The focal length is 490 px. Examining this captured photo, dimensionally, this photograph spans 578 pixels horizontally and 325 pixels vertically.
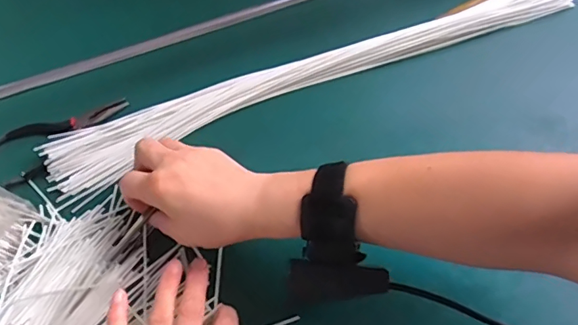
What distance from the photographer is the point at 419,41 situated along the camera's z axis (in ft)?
1.607

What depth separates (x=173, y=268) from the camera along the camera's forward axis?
0.361m

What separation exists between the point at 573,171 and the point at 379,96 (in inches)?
8.82

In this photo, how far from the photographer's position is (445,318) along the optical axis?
0.387 metres

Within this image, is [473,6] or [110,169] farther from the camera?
[473,6]

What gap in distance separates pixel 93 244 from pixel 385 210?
9.42 inches

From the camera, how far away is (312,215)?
324 mm

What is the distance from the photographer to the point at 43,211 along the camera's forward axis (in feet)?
1.376

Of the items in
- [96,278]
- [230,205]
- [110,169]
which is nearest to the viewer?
[230,205]

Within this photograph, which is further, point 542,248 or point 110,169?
point 110,169

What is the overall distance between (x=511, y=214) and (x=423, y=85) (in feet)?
0.751

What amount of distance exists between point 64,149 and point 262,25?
0.750ft

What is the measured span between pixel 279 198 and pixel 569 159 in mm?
176

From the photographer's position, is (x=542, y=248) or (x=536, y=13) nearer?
(x=542, y=248)

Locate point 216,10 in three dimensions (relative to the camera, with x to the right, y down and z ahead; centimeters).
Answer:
(-10.8, -22.6, 70.2)

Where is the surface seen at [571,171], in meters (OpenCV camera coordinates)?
(0.159, 0.005, 0.280)

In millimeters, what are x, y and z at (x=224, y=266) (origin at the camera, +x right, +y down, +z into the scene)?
(-51, 81, 389)

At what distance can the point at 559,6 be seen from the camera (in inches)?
20.32

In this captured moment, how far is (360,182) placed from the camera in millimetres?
321

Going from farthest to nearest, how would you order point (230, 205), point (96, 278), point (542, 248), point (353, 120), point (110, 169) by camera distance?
point (353, 120), point (110, 169), point (96, 278), point (230, 205), point (542, 248)

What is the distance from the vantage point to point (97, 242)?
400 mm

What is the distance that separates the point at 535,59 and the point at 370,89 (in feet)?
0.589

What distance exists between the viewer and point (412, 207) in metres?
0.309
